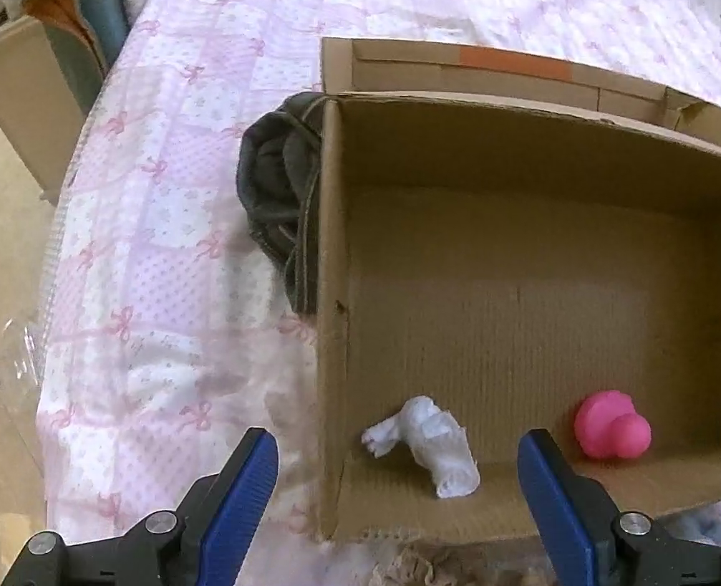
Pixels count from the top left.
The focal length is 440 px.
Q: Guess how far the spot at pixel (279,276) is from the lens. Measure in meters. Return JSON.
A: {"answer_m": 0.300}
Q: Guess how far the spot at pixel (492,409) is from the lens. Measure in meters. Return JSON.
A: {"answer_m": 0.249}
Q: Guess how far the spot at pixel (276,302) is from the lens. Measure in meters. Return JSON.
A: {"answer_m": 0.291}
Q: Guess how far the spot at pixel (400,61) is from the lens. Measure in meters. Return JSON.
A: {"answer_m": 0.314}
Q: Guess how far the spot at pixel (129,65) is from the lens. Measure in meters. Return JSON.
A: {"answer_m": 0.352}
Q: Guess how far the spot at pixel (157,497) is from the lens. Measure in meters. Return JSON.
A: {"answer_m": 0.222}
